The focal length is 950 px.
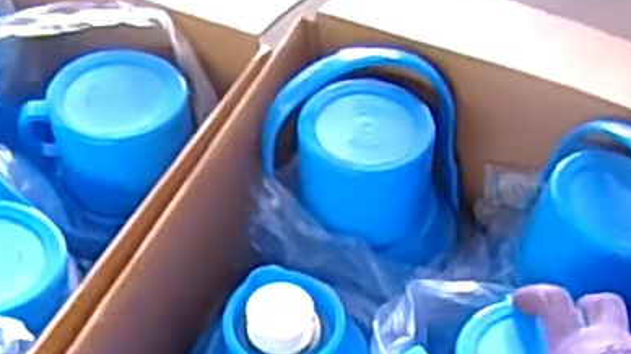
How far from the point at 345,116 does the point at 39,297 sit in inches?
9.99

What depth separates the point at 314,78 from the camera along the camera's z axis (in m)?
0.75

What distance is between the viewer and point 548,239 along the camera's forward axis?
26.69 inches

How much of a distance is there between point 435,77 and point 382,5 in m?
0.15

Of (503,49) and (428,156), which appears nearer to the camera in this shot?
(428,156)

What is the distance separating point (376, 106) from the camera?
0.73 m

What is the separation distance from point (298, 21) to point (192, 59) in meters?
0.09

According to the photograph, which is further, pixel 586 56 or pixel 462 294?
pixel 586 56

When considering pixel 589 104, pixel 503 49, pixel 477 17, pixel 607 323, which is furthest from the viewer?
pixel 477 17

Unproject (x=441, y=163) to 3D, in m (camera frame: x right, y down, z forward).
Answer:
(0.104, -0.012, 0.787)

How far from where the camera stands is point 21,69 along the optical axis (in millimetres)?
801

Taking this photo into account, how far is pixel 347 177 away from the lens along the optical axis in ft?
2.31

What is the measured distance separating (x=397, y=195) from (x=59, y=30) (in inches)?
11.31

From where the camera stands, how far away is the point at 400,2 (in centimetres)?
90.1

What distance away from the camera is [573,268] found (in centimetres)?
66.6

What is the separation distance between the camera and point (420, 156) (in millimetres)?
723

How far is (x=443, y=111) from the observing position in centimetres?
77.0

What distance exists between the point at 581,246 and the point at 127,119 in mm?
342

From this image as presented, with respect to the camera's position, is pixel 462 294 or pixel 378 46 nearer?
pixel 462 294

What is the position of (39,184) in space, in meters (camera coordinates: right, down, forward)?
(-0.208, 0.006, 0.750)

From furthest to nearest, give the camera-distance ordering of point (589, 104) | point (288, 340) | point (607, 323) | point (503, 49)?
1. point (503, 49)
2. point (589, 104)
3. point (288, 340)
4. point (607, 323)

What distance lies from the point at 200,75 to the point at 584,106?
0.995 feet

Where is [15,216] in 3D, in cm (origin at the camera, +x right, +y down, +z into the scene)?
(-19.8, 2.7, 65.4)
